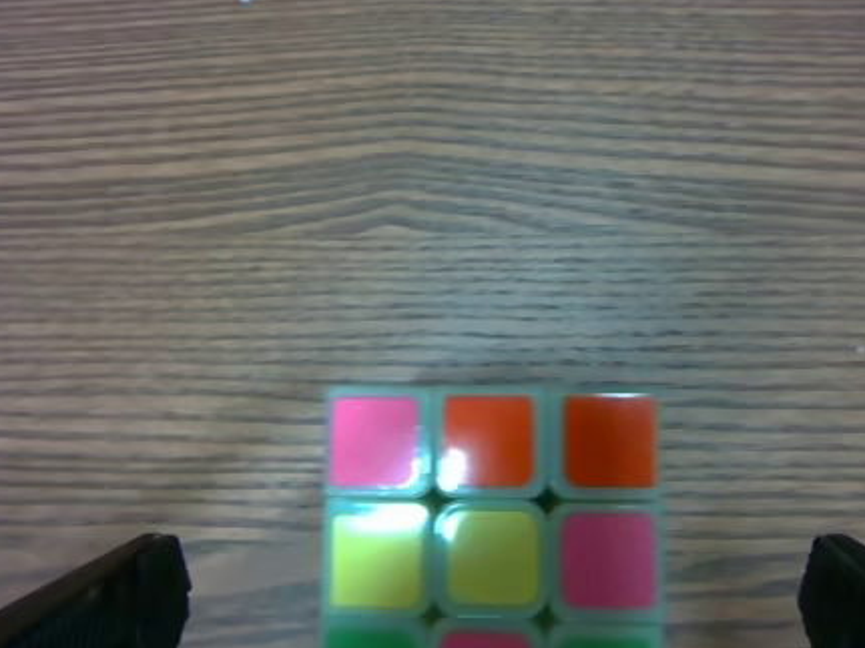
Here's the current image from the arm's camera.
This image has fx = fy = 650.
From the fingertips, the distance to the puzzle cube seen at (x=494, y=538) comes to 0.01 metres.
